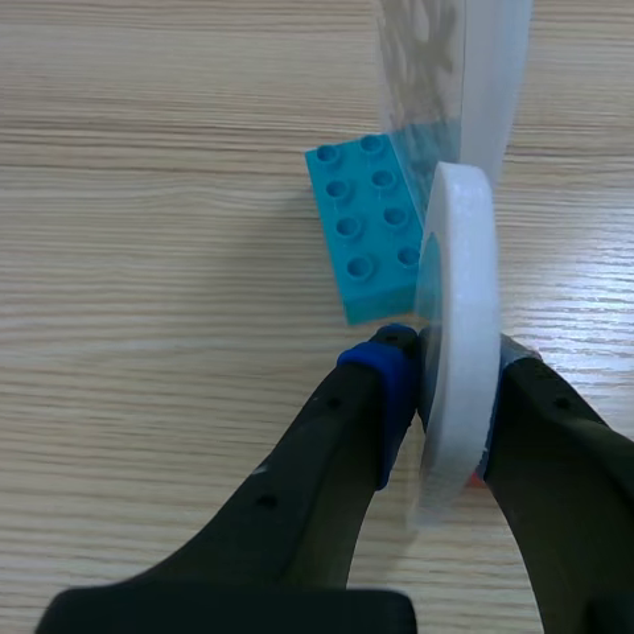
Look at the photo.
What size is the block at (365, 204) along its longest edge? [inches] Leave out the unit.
2.5
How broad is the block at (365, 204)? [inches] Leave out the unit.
1.2
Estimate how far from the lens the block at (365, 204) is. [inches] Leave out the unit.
6.8
